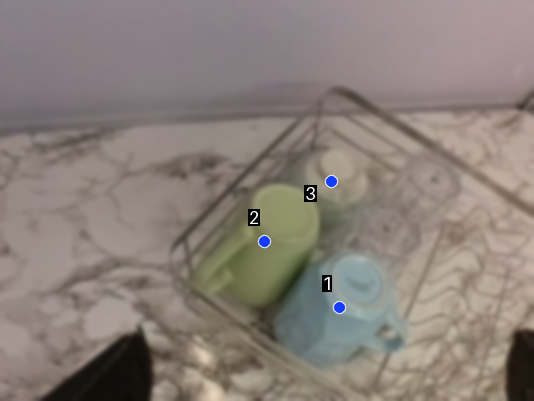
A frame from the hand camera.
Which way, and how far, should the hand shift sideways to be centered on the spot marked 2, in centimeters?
Left 4.7 centimeters
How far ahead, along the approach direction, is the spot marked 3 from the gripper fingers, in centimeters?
32.9 centimeters
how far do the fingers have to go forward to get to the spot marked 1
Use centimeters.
15.2 centimeters
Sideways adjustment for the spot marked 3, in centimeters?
Right 0.6 centimeters
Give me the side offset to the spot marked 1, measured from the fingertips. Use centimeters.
Right 1.0 centimeters
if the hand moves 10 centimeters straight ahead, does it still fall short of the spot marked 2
Yep
